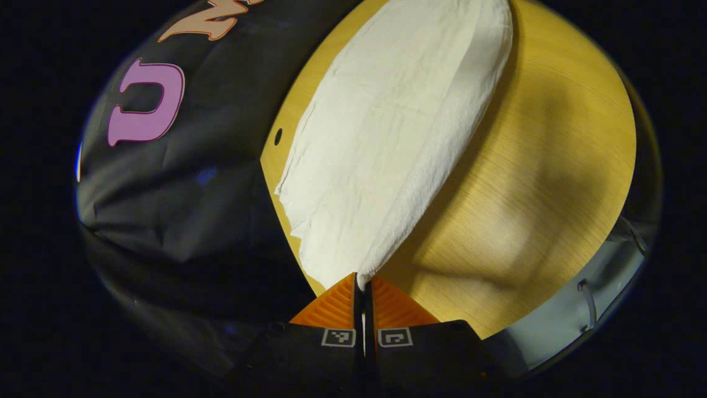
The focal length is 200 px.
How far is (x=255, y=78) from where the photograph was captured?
1.431 feet

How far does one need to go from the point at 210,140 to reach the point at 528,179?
70.3 cm

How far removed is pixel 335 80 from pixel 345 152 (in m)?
0.185

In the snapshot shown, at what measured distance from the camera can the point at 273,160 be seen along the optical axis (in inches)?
19.85

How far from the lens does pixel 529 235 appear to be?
0.092 m

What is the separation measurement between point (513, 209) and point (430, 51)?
21.0cm

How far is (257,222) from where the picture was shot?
27.08 inches

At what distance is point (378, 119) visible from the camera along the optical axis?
207 mm

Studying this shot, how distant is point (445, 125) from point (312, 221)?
226 mm

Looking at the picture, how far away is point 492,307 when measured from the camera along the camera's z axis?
0.100 m

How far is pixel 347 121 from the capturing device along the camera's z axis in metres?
0.252

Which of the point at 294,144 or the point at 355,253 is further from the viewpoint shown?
the point at 294,144

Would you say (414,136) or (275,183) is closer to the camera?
(414,136)

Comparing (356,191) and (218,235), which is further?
(218,235)

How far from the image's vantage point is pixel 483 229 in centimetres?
12.0

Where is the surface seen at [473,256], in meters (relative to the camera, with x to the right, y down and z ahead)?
(0.089, 0.050, 0.123)

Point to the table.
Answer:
(545, 171)

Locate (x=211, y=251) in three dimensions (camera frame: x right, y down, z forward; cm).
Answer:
(-52.9, 22.1, 56.9)
